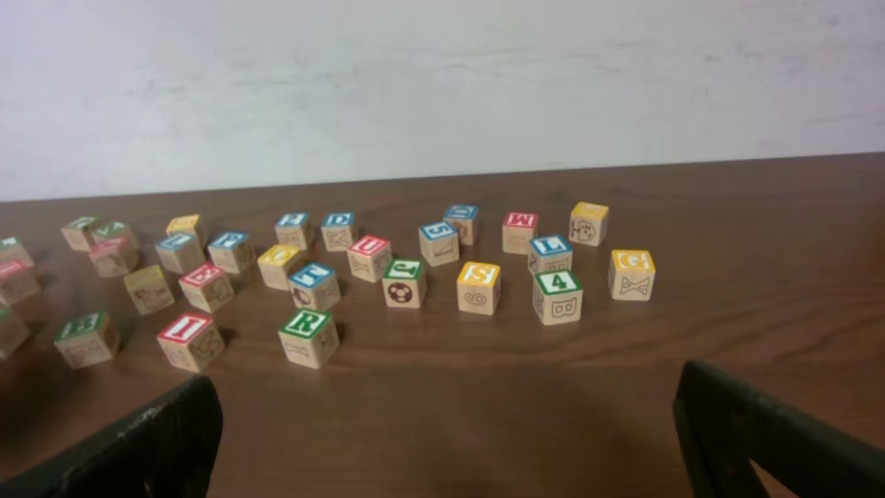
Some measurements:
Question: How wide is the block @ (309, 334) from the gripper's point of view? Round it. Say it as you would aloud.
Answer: Four centimetres.

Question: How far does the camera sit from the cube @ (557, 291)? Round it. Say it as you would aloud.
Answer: Thirty-four centimetres.

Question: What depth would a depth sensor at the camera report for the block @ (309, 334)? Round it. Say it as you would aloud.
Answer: Thirty-two centimetres.

